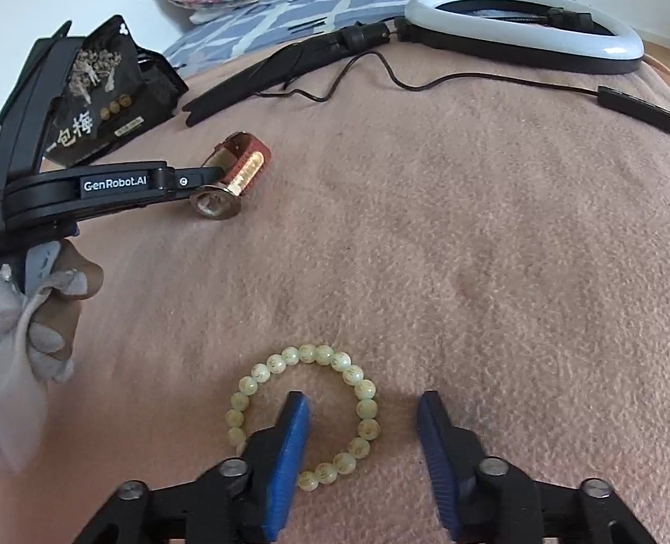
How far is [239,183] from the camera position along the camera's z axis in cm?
19.6

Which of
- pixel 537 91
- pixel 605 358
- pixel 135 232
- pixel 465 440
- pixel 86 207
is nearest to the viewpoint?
pixel 465 440

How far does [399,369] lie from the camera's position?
124 mm

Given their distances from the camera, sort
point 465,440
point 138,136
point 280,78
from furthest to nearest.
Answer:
point 138,136 → point 280,78 → point 465,440

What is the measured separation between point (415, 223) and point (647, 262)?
0.370 feet

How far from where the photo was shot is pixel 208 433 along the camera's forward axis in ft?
0.44

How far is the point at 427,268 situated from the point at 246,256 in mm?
93

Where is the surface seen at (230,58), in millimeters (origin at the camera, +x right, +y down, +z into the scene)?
(-163, -328, 450)

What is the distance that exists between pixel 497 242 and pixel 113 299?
23.2 cm

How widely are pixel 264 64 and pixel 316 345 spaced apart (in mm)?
277

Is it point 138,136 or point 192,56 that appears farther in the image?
point 192,56

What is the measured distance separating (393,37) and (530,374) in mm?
331

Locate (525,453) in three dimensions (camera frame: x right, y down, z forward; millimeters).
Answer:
(63, 60, 94)

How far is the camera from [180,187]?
0.594ft

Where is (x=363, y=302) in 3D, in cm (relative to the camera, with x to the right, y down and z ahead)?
(1.2, 1.2, 14.4)

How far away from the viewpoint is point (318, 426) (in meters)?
0.12

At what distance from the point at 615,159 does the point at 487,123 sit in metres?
0.08

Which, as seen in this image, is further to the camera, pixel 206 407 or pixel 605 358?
pixel 206 407

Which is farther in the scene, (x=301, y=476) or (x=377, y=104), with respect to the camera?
(x=377, y=104)

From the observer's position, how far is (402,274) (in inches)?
5.75

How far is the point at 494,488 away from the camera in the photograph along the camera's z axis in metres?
0.06

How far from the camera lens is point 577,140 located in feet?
0.52

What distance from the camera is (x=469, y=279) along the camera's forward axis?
0.14 meters
